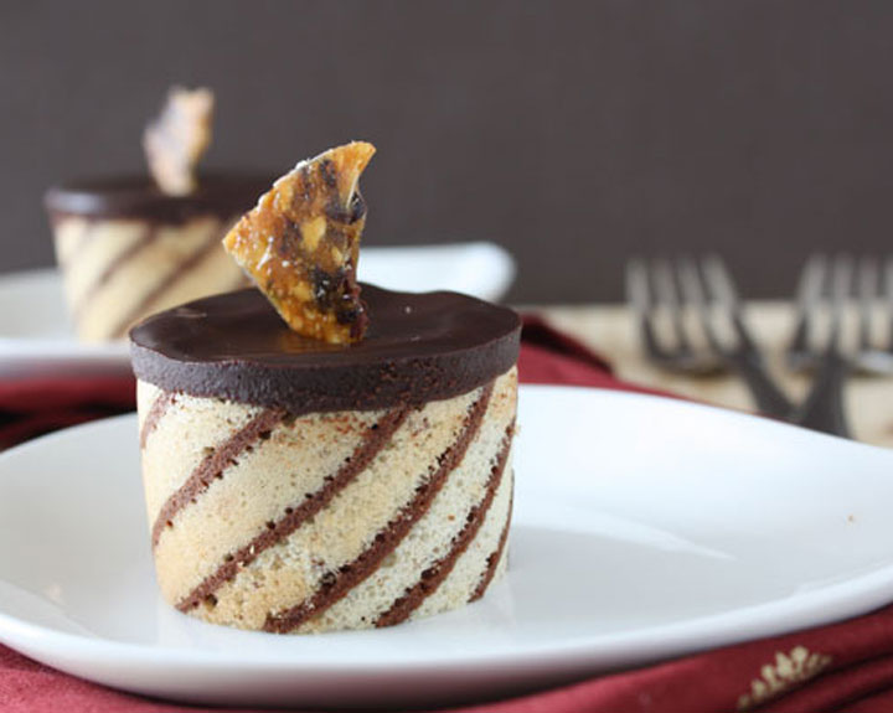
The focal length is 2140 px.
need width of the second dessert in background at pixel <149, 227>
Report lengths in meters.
Approx. 0.083 meters
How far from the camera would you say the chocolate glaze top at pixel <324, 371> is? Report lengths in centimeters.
Approx. 39.0 centimeters
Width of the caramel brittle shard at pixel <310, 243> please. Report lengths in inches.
Approx. 1.0 inches
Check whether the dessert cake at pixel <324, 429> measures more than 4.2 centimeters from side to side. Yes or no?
Yes
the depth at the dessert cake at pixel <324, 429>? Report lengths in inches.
Approx. 15.6 inches
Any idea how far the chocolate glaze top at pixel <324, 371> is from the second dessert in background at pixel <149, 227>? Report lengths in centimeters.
Approx. 26.8 centimeters
